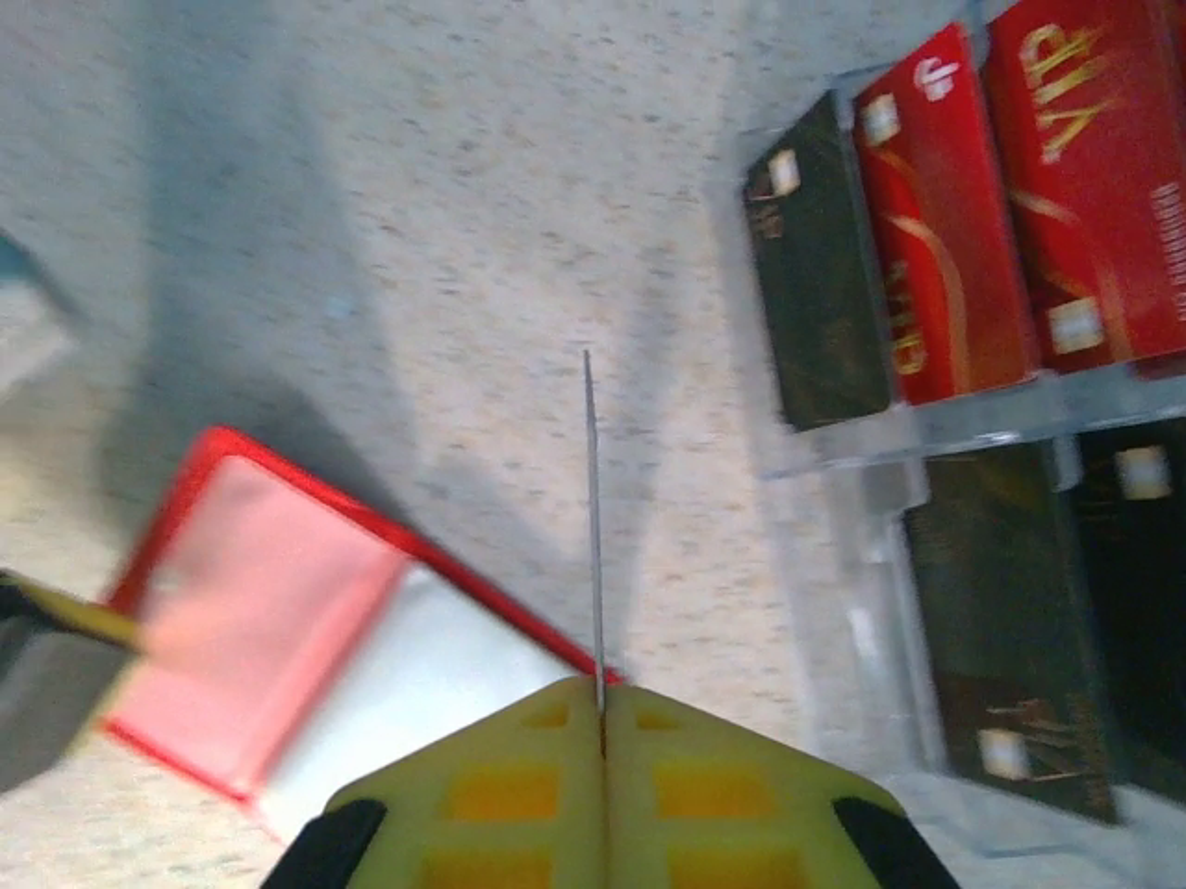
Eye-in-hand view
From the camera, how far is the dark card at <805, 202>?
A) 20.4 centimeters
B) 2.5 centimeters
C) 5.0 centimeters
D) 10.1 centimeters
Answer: A)
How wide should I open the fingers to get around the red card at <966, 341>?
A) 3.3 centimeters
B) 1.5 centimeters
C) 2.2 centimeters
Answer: A)
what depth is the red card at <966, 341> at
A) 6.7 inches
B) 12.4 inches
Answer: A)
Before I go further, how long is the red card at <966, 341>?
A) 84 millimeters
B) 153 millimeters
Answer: A)
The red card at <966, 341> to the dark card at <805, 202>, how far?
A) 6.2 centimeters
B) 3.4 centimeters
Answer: A)
